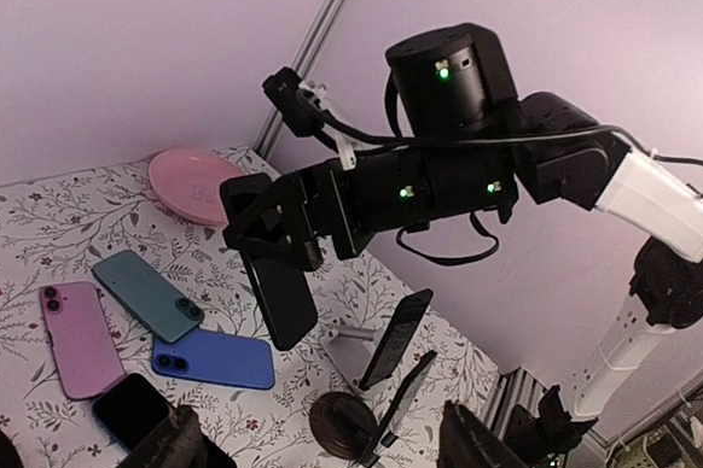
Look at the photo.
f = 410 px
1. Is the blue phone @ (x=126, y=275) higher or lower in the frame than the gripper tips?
Higher.
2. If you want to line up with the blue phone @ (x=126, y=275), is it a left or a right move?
Left.
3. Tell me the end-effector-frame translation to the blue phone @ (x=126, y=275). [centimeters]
Left: 24.2 centimeters; down: 17.9 centimeters; forward: 33.2 centimeters.
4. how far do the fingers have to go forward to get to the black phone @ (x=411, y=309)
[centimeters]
About 31.5 centimeters.
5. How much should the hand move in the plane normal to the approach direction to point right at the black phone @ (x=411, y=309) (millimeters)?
Right: 106 millimeters; down: 210 millimeters.
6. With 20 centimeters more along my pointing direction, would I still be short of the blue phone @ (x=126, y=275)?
Yes.
